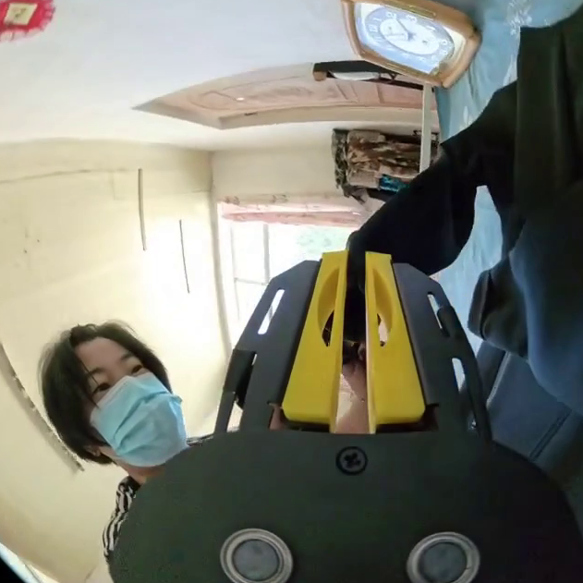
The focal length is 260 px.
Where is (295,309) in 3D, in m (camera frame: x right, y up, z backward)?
(0.001, -0.006, -0.090)

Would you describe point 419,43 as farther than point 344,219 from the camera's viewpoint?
No

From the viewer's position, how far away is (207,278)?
3471 millimetres

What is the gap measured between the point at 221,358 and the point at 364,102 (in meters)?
3.811

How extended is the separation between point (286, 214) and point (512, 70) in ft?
9.015

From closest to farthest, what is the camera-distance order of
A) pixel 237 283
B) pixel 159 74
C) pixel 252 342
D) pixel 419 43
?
pixel 252 342
pixel 419 43
pixel 159 74
pixel 237 283

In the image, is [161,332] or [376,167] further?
[161,332]

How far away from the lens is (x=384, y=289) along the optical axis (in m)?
0.093

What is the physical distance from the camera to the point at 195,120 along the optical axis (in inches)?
62.52

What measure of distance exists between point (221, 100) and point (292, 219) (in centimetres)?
164.2

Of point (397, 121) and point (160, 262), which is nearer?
point (397, 121)

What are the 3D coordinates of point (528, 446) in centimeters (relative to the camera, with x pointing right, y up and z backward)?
(23.8, -18.3, -17.4)

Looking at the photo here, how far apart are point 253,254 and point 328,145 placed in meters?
1.756

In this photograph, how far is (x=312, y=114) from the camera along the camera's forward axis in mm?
1530

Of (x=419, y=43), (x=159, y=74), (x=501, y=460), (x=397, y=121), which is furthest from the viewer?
(x=397, y=121)

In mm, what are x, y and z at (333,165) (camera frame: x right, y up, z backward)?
(392, 1303, -2469)

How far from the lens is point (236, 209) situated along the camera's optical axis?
3.119 m

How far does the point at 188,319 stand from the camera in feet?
10.556

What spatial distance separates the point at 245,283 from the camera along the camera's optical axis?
3.823 m

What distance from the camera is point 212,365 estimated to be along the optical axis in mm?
3805

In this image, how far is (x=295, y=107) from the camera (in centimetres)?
150.5

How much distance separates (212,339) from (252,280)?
104.6 cm

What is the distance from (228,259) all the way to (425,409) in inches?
149.01
